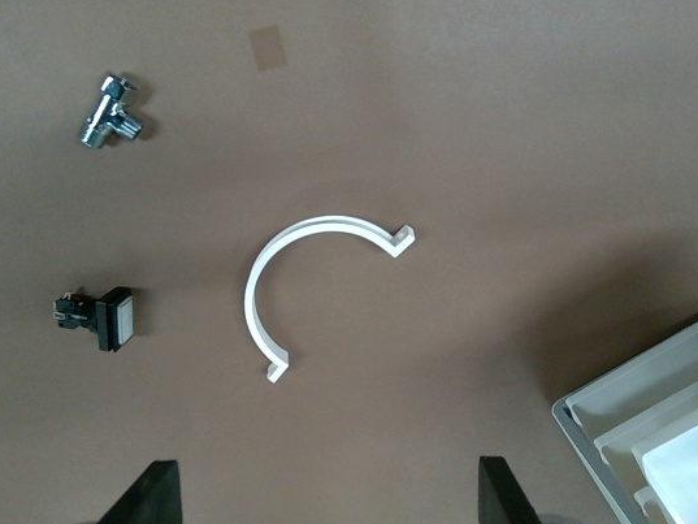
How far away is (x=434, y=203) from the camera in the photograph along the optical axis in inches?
17.97

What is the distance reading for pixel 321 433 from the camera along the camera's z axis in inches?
21.23

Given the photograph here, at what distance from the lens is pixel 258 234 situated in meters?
0.45

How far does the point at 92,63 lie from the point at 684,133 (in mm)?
507

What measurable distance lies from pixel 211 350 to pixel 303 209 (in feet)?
0.55

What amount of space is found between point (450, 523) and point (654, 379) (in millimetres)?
297

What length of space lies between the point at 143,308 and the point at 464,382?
33.1 cm

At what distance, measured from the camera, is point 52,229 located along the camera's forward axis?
1.422 feet

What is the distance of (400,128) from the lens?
16.89 inches

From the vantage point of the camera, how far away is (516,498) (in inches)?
4.69

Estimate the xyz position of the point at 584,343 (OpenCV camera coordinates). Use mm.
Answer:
(253, 88, 530)

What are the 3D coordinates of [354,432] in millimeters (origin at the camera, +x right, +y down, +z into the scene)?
(6, 186, 543)

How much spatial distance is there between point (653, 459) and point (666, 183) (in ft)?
0.83

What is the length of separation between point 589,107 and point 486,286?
0.18m

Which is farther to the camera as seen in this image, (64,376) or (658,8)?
(64,376)

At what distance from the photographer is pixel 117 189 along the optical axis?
426mm

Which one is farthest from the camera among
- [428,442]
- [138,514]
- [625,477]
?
[428,442]

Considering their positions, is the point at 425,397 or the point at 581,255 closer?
the point at 581,255

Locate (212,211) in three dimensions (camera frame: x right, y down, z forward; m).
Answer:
(-0.118, -0.044, 0.440)

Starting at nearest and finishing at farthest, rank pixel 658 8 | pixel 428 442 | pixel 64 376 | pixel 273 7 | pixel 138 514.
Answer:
pixel 138 514 < pixel 273 7 < pixel 658 8 < pixel 64 376 < pixel 428 442

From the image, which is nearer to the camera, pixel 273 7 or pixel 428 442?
pixel 273 7

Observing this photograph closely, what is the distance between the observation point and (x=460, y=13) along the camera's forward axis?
15.77 inches

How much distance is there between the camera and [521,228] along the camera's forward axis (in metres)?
0.47
